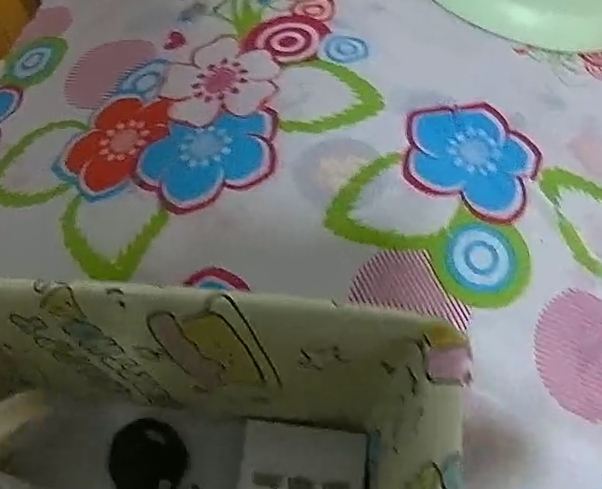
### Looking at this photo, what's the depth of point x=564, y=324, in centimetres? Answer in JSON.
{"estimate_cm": 23.7}

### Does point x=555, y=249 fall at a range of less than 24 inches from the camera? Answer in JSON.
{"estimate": true}

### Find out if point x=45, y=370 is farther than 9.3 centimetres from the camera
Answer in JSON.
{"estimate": true}

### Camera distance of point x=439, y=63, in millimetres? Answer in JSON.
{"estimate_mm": 327}

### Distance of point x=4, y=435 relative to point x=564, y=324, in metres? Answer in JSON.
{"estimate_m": 0.234}

